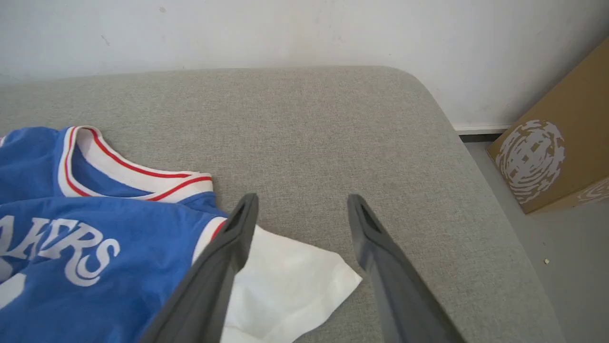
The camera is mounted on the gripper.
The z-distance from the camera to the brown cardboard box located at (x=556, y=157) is 55.5 cm.
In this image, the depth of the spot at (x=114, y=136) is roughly 27.0 cm.
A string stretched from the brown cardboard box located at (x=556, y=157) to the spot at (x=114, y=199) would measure 87.8 cm.
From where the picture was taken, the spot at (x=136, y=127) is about 28.0 cm away.
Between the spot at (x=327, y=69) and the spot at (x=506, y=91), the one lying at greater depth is the spot at (x=506, y=91).
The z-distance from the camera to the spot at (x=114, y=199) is 20.9 cm.
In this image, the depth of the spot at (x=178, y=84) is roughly 34.3 cm.
